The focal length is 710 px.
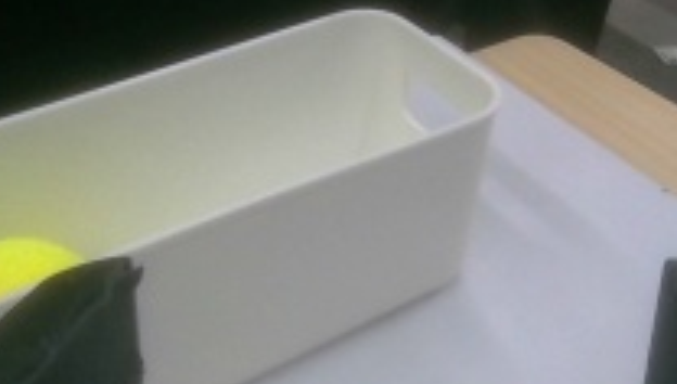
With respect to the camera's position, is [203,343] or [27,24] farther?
[27,24]

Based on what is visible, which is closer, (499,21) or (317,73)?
(317,73)

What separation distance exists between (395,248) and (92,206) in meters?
0.128

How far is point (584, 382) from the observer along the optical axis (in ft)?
0.916

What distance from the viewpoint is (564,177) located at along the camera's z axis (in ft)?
1.255

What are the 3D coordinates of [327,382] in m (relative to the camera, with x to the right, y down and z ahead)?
(-0.005, 0.078, 0.281)

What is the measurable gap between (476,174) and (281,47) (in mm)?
101

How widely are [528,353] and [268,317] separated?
113 mm

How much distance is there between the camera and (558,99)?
48.3 cm

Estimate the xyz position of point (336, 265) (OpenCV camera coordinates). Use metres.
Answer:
(-0.001, 0.028, 0.263)

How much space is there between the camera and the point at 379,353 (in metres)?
0.293

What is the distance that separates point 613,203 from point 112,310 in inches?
12.94

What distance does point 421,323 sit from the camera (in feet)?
0.999

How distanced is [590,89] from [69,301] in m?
0.467

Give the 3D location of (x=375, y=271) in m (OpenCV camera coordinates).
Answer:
(0.015, 0.032, 0.277)

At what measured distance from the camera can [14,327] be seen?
0.075m

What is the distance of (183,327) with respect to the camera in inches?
9.32

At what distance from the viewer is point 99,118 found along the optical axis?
281mm

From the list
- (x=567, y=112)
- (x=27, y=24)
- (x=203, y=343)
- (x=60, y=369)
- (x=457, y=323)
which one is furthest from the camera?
(x=27, y=24)

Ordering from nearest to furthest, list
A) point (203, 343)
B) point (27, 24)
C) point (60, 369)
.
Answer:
point (60, 369), point (203, 343), point (27, 24)

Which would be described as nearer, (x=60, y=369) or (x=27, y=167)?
(x=60, y=369)

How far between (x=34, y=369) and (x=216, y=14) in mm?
1199

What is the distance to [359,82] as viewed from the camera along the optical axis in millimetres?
339
